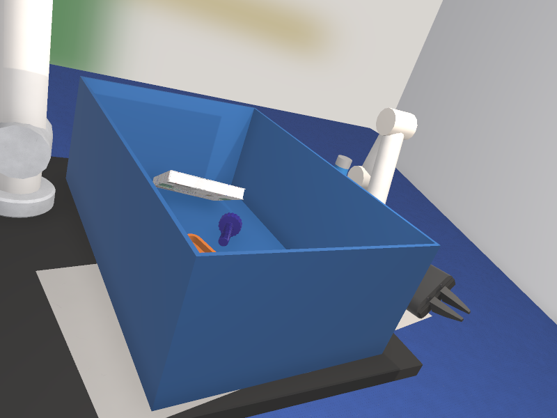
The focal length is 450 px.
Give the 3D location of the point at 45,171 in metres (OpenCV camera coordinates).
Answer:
(-0.490, -0.078, 0.948)

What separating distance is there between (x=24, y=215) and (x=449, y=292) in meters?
0.739

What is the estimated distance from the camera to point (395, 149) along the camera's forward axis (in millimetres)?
887

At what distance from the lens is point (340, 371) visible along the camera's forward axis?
69.1 cm

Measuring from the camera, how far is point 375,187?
892 millimetres

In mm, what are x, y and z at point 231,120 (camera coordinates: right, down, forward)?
(-112, -210, 1077)

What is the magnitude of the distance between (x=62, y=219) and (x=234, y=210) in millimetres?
382

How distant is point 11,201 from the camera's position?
75.5 cm

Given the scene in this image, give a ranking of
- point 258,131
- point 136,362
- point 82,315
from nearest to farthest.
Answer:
point 136,362 < point 82,315 < point 258,131

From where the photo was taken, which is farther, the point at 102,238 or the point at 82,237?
the point at 82,237

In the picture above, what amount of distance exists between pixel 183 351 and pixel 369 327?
311 millimetres

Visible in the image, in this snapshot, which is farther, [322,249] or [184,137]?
[184,137]

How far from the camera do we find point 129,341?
0.597 m

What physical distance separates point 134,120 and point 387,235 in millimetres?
577

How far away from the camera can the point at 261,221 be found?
105.5 cm

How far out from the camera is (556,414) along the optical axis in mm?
2028

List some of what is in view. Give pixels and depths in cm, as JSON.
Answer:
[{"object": "bolt", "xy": [229, 227], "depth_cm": 91.1}, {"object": "book", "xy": [198, 187], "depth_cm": 84.4}]

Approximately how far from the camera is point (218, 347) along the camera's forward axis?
529 mm
